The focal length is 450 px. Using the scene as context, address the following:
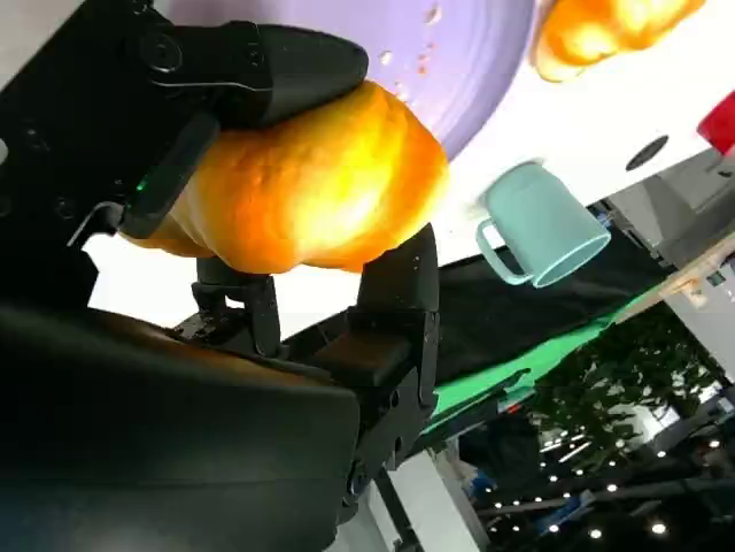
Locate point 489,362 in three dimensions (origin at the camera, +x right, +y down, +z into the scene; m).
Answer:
(0.207, 0.140, 0.766)

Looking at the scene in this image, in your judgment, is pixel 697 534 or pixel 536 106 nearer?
pixel 536 106

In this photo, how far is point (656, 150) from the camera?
53.1 centimetres

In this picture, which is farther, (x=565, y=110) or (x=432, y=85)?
(x=565, y=110)

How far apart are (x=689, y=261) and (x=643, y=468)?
4.308m

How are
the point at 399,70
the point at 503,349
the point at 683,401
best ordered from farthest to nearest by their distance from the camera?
the point at 683,401
the point at 503,349
the point at 399,70

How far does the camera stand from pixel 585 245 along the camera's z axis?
1.194ft

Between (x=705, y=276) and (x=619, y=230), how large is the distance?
1067mm

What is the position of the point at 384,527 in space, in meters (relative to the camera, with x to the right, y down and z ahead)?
(0.052, 0.785, 1.421)

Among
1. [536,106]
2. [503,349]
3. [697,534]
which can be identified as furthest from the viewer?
[697,534]

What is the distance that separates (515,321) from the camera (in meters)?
0.804

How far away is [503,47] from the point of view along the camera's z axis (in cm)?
23.3

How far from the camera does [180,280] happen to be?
29.4 centimetres

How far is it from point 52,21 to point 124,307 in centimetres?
18.4

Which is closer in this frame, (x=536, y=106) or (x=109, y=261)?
(x=109, y=261)

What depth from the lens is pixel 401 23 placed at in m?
0.210

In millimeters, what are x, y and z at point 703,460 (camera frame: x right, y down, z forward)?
(3280, 1762, 4353)

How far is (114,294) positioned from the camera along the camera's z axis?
273 mm

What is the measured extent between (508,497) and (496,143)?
5.950 metres

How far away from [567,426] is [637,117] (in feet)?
10.958

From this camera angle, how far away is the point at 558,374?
11.135ft

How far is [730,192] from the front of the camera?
55.77 inches

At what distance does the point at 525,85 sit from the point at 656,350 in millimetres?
3484
